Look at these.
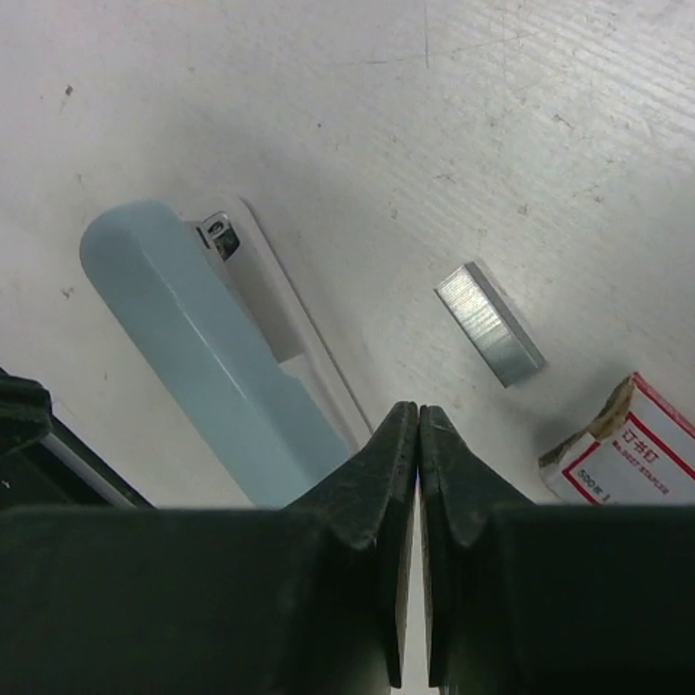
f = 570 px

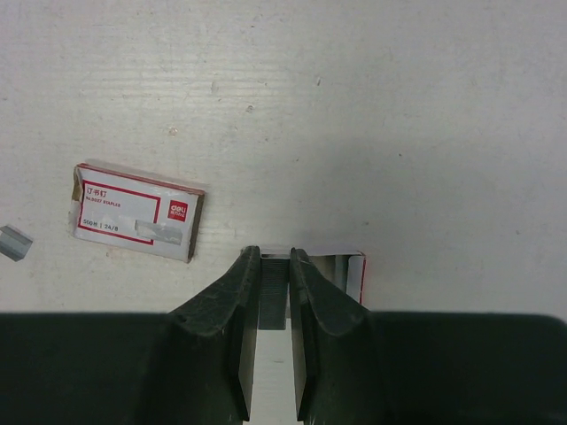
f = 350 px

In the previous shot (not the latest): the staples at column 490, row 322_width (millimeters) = 14
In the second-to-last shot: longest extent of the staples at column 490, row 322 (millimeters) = 37
